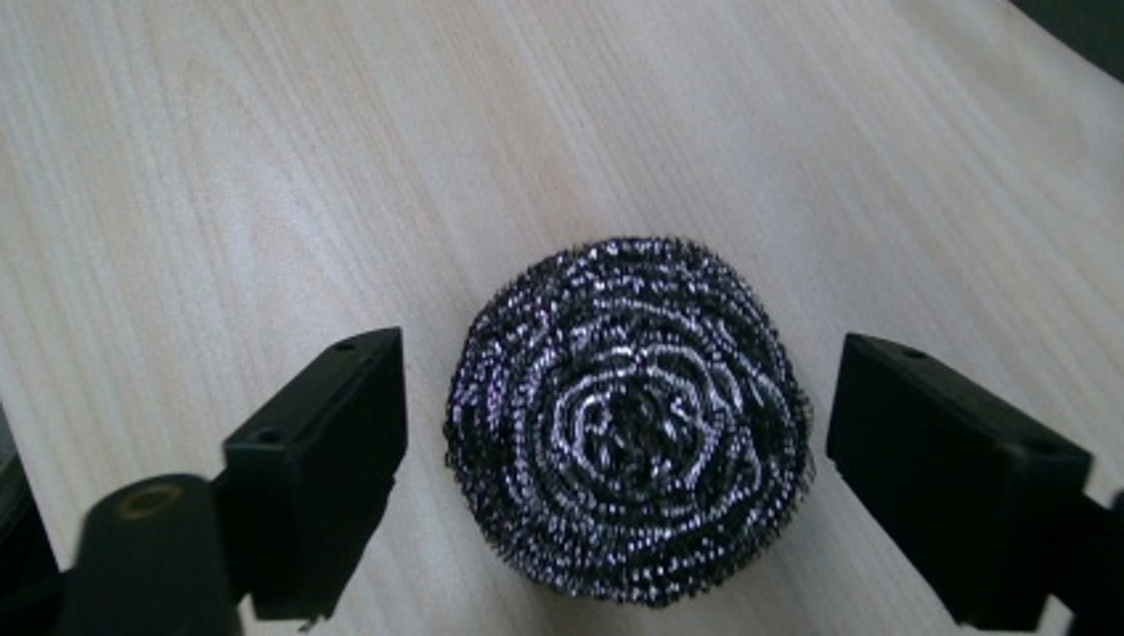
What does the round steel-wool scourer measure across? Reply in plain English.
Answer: From the image, the width of the round steel-wool scourer is estimated at 54 millimeters.
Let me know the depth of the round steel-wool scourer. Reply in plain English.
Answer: The camera's distance to the round steel-wool scourer comes out to 83 millimeters.
